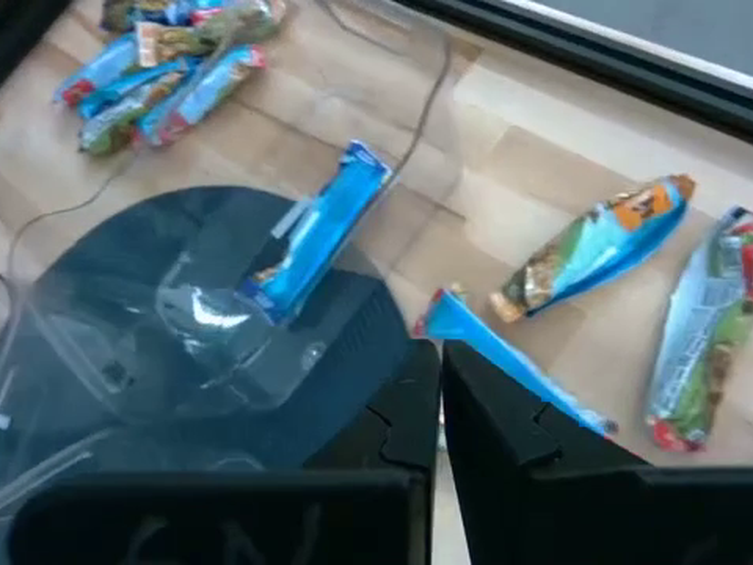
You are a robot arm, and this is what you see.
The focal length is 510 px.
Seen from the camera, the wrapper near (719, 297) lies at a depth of 27 centimeters.
